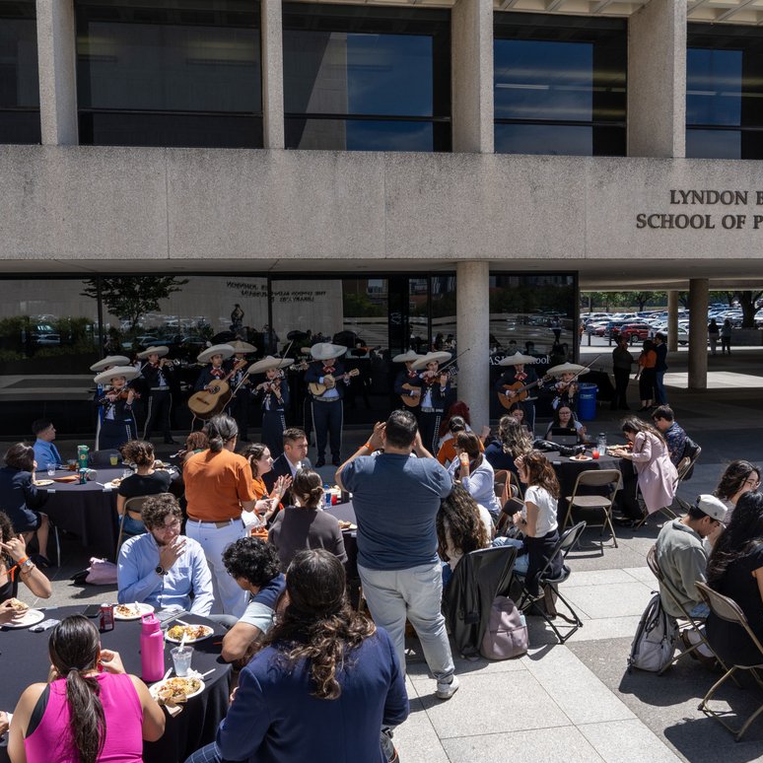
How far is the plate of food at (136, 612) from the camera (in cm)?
520.9
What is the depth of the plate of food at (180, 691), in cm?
419.9
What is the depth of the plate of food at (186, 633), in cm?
486.7
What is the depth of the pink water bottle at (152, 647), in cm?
433.2
